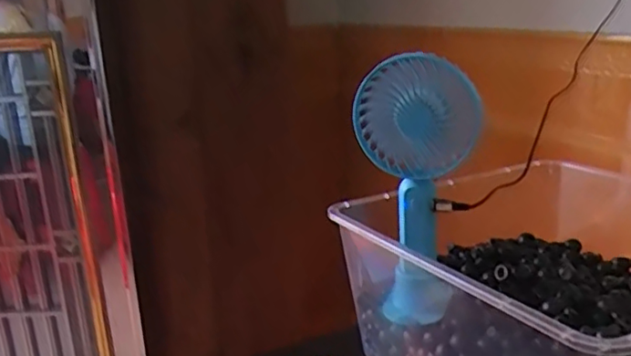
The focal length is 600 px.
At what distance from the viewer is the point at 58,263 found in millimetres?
1177

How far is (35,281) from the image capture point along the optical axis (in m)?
1.22

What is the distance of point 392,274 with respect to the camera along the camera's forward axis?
534 millimetres

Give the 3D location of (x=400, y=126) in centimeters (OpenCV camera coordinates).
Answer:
(7.1, -4.3, 50.3)

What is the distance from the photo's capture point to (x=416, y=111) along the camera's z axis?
1.630 ft

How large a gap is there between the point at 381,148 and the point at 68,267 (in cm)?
88.2

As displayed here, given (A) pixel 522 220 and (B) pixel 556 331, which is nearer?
(B) pixel 556 331

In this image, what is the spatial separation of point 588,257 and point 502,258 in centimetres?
11.7

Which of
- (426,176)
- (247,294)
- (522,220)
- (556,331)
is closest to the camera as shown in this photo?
(556,331)

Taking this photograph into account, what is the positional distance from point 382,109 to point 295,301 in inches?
51.26

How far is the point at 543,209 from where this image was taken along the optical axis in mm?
663

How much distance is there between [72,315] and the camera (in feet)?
4.05

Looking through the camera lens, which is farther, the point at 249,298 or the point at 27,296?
the point at 249,298

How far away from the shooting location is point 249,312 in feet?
5.53

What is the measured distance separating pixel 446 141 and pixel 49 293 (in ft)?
3.35

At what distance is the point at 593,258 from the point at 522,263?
0.10 m

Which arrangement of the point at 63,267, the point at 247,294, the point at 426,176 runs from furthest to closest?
the point at 247,294 > the point at 63,267 > the point at 426,176

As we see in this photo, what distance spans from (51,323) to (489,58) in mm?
1050

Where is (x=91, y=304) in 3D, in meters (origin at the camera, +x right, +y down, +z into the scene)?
(-0.461, 0.260, 1.238)

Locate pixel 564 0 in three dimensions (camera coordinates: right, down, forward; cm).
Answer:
(72.1, -51.3, 173.7)

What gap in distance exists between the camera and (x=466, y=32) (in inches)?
48.46

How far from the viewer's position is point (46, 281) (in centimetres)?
121.7

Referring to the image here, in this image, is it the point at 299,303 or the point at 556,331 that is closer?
the point at 556,331
